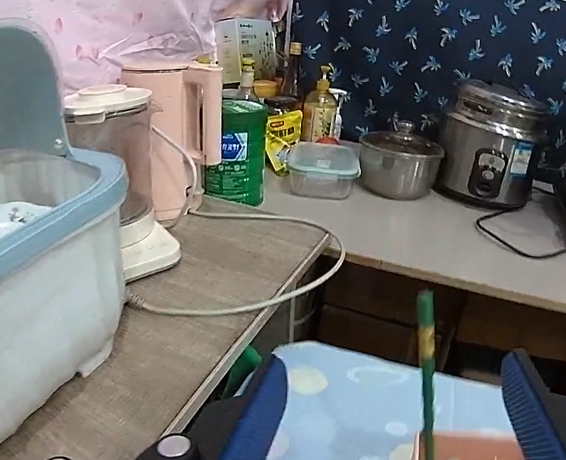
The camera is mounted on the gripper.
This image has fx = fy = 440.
Question: What's the depth to the spot at (438, 214)?
Options: 83.9cm | 56.5cm | 184.9cm | 124.6cm
Answer: 83.9cm

Question: How far are the spot at (449, 99) and the spot at (244, 81) from each other?
Options: 26.8cm | 55.1cm
Answer: 55.1cm

Question: Could you tell me how far apart the spot at (69, 421) and the spot at (168, 331) really are?
Options: 4.3cm | 8.2cm | 15.7cm
Answer: 15.7cm

Question: What's the depth to the spot at (244, 81)?
Options: 92.9cm | 163.3cm
Answer: 92.9cm

